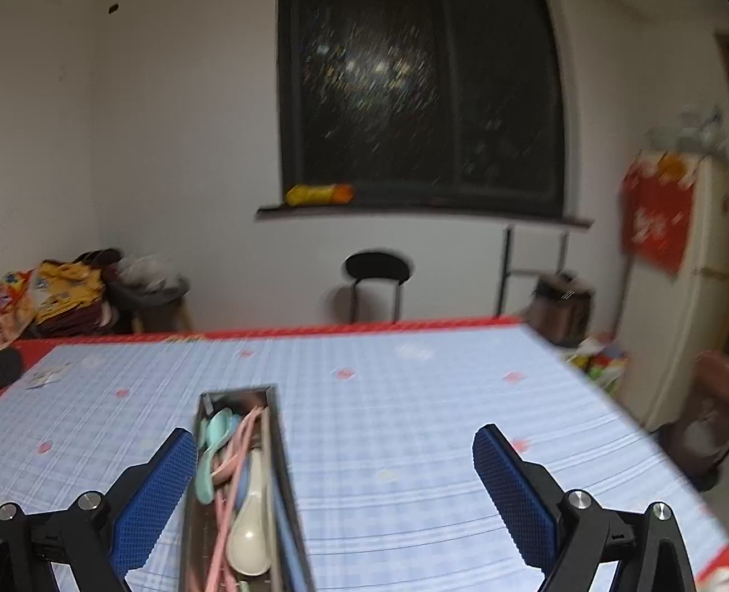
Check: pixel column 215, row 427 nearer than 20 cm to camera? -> no
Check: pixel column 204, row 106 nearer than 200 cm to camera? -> yes
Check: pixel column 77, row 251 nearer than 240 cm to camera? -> yes
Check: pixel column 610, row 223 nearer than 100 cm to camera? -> no
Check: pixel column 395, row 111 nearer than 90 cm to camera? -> no
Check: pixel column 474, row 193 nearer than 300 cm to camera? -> yes
